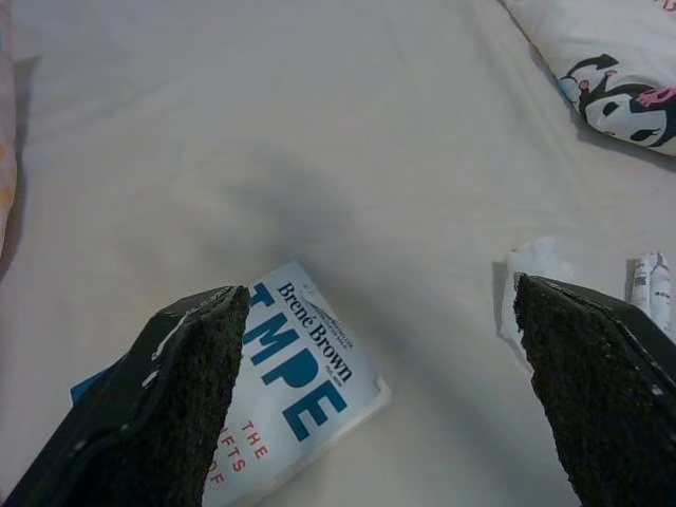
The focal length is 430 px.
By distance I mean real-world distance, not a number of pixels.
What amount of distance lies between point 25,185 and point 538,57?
602 mm

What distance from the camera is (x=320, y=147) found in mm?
457

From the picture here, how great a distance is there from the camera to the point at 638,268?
38.7 centimetres

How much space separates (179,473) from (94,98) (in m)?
0.54

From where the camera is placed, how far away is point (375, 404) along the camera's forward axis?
0.30 metres

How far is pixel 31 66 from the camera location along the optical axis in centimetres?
51.5

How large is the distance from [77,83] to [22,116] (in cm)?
7.2

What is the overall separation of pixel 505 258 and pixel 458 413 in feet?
0.48

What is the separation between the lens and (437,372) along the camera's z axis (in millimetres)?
339

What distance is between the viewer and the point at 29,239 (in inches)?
15.09

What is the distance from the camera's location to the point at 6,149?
1.233 ft

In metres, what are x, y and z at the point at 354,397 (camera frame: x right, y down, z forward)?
(0.008, 0.097, 0.300)

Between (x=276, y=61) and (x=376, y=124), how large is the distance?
164 millimetres

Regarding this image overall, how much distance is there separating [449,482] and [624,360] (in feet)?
0.92

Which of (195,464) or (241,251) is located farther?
(241,251)

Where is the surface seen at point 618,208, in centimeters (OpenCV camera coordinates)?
(27.2, -4.9, 42.5)

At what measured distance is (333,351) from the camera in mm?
321

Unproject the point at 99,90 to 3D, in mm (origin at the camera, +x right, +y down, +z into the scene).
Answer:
(-282, -194, 496)

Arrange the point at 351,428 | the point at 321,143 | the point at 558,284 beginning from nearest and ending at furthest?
the point at 558,284
the point at 351,428
the point at 321,143

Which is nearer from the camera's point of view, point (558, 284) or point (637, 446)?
point (637, 446)

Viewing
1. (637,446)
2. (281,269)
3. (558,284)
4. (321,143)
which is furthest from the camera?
(321,143)

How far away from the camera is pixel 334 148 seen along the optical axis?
0.46 meters
